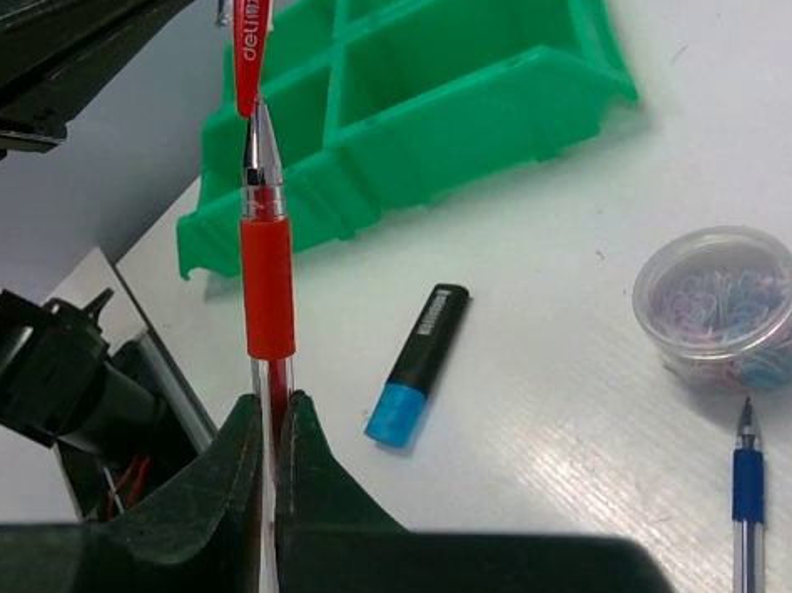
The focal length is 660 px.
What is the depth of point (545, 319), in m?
0.356
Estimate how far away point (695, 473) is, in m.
0.274
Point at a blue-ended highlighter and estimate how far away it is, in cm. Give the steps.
Pixel: (418, 366)
Endpoints: (383, 443), (455, 286)
Size in pixels = sqrt((455 - 383)^2 + (443 - 286)^2) = 173 px
Real size: about 10.3 cm
Distance = focal length * real size / size in pixels = 660 * 10.3 / 173 = 39.3 cm
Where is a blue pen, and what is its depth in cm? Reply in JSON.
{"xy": [749, 493], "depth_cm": 25.4}
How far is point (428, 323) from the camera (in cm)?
38.5
